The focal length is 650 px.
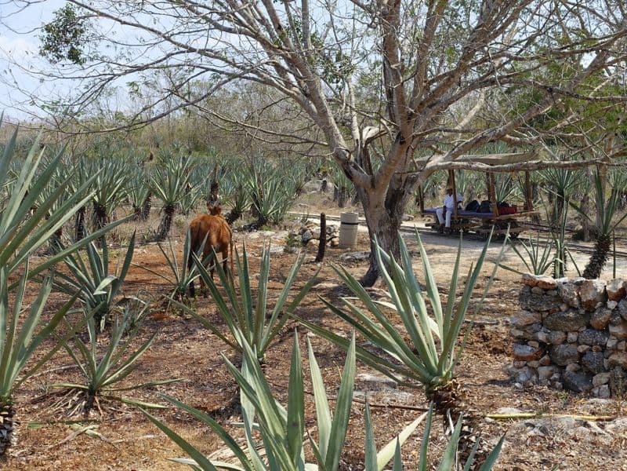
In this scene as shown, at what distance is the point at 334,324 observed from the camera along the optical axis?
7.28 meters

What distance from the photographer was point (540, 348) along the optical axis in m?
5.43

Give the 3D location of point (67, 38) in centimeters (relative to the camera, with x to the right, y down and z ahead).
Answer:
(-294, -235, 774)

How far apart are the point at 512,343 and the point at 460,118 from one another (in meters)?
6.35

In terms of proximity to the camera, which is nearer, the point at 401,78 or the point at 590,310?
the point at 590,310

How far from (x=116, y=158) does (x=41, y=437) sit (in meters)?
13.0

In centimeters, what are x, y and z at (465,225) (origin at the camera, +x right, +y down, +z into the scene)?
(374, -24, 1590)

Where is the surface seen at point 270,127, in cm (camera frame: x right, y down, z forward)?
(-98, -242, 1458)

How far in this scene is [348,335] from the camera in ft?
22.5

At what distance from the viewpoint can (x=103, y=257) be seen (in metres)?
6.34

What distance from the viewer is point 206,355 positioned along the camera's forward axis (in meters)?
6.04

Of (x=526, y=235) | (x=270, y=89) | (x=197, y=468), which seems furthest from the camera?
(x=526, y=235)

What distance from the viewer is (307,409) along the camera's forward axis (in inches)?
186

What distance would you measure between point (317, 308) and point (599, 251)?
3793mm

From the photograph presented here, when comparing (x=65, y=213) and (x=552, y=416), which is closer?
(x=65, y=213)

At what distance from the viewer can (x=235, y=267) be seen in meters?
10.1

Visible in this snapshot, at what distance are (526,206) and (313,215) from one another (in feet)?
22.8

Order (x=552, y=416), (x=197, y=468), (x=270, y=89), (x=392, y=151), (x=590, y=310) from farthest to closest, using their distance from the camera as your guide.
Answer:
(x=270, y=89)
(x=392, y=151)
(x=590, y=310)
(x=552, y=416)
(x=197, y=468)

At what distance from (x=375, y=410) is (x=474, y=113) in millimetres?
6407

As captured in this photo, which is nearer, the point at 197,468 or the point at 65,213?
the point at 197,468

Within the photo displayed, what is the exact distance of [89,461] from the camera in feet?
12.4

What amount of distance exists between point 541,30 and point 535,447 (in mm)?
4452

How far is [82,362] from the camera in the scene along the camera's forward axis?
5527 mm
